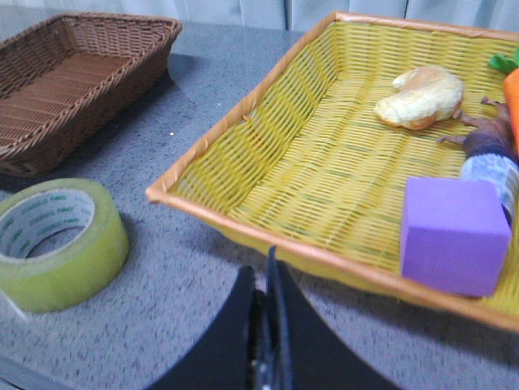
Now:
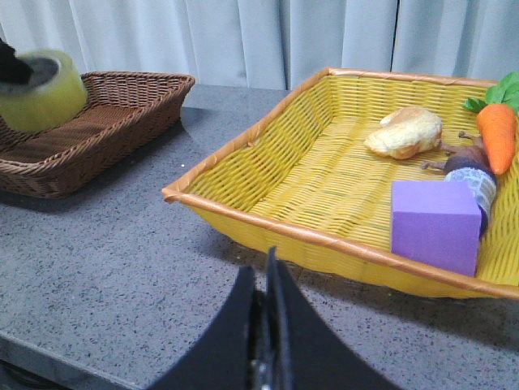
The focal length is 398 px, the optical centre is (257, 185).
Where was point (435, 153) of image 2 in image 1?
[453, 122]
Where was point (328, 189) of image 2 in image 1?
[333, 168]
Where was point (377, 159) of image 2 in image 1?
[387, 129]
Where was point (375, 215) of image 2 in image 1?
[384, 203]
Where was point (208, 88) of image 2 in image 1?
[198, 28]
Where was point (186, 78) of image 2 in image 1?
[172, 23]
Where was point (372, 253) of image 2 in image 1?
[384, 281]
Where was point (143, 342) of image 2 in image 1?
[135, 358]
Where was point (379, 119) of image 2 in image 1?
[391, 76]
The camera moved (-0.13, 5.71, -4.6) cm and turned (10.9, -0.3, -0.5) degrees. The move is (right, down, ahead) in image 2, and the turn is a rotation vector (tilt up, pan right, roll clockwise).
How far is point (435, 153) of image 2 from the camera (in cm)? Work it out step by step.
Match in image 1: (453, 122)
Lens distortion: small
Corrected for the turn = (453, 122) rotated by (-10.9, 0.3, 0.5) degrees = (454, 200)
Parallax in y = 200 - 153 = 47 px
Pixels from centre = 200 - 185 = 15 px
Depth = (focal length × move down - pixels from centre × move ahead) / parallax = (398 × 5.71 - 15 × (-4.6)) / 47 = (2272.58 - (-69)) / 47 = 2341.58 / 47 = 49.8 cm
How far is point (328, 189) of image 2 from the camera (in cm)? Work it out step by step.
Match in image 1: (333, 168)
Lens distortion: small
Corrected for the turn = (333, 168) rotated by (-10.9, 0.3, 0.5) degrees = (336, 245)
Parallax in y = 245 - 189 = 56 px
Pixels from centre = 245 - 185 = 60 px
Depth = (focal length × move down - pixels from centre × move ahead) / parallax = (398 × 5.71 - 60 × (-4.6)) / 56 = (2272.58 - (-276)) / 56 = 2548.58 / 56 = 45.5 cm
